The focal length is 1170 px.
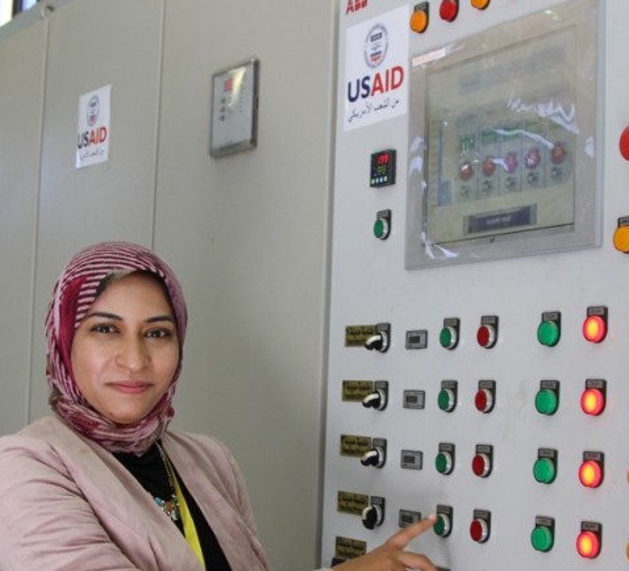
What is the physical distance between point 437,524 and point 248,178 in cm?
84

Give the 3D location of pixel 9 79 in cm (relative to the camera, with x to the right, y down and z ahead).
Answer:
(-86, -58, 333)

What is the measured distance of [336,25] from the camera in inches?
81.4

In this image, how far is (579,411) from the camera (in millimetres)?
1525

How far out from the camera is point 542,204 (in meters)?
1.60

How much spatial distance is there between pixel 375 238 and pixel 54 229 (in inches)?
52.6

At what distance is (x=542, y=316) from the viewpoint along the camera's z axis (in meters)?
1.59

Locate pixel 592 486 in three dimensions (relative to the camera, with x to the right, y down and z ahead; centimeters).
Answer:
(35, 26, 149)

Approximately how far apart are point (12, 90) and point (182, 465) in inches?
73.3

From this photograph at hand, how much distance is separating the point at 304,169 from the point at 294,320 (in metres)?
0.27

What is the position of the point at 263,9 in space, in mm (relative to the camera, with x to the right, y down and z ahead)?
(-97, -523, 2259)

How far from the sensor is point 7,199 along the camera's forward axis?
10.8 feet

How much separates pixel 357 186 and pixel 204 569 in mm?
692

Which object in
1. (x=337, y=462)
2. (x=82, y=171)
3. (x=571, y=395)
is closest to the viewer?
(x=571, y=395)

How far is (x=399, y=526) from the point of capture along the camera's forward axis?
1811mm

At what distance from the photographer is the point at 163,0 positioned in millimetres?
2594

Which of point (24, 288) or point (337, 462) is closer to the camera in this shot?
point (337, 462)

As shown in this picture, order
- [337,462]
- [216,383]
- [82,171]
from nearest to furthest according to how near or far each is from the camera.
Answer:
[337,462]
[216,383]
[82,171]

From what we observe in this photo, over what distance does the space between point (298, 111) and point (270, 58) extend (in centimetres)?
15

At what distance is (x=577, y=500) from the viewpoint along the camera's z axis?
59.6 inches

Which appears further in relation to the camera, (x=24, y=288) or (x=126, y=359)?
(x=24, y=288)

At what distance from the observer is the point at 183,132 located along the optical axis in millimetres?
2479
